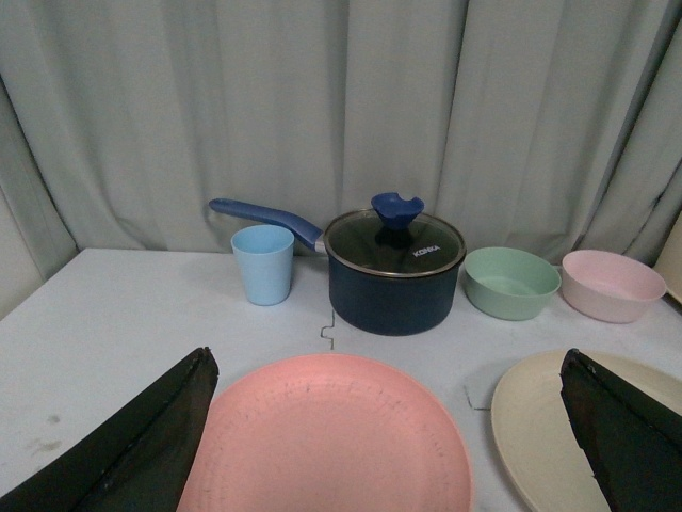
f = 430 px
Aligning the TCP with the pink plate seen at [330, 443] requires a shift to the left.
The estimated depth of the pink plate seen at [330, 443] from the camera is 372 mm.
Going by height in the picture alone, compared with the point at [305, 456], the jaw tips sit higher.
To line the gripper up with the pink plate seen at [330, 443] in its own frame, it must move 254 mm down.
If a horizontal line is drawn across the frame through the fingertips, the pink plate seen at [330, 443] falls below it.
